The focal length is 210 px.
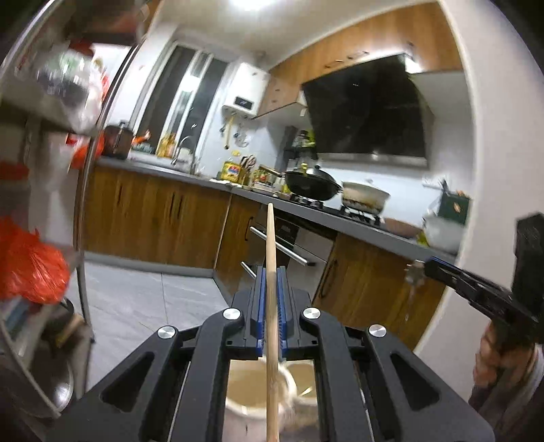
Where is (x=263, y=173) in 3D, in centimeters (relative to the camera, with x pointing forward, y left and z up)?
(189.5, 5.2, 46.0)

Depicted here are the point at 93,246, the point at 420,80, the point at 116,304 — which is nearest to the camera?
the point at 420,80

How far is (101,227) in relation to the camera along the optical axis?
1134mm

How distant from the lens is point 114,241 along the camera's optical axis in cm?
120.6

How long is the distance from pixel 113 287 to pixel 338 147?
1801mm

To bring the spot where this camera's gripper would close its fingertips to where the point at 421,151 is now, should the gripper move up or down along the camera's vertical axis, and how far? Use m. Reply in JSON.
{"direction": "up", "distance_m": 0.410}

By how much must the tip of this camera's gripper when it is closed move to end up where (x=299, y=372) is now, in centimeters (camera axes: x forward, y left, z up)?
(9.9, -4.1, -16.9)

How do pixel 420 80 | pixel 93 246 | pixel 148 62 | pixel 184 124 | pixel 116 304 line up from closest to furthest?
1. pixel 420 80
2. pixel 116 304
3. pixel 93 246
4. pixel 148 62
5. pixel 184 124

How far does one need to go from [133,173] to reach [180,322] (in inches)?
39.66

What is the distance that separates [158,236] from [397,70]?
1831mm

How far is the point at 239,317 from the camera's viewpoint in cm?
7.8

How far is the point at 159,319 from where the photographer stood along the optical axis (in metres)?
0.971

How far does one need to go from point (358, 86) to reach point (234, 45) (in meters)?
1.615

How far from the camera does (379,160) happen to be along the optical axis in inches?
44.30

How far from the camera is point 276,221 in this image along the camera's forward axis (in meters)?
1.016

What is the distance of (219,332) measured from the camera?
6.8 cm

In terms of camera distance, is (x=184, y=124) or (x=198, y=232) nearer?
(x=198, y=232)

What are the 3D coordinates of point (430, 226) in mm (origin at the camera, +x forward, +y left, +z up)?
(495, -490, -10)

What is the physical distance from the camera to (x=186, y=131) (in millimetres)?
1875

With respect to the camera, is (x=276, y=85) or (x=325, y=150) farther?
(x=276, y=85)

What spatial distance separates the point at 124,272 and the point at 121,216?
1.357 feet

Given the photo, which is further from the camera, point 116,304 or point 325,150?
point 325,150

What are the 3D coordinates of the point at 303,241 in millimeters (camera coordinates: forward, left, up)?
(831, -135, -73)

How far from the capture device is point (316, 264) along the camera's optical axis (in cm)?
74.9

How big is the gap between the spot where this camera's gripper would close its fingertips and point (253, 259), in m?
1.041

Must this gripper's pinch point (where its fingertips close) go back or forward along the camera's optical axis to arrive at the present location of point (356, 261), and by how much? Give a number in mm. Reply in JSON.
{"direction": "forward", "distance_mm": 475}

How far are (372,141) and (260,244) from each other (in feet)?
2.980
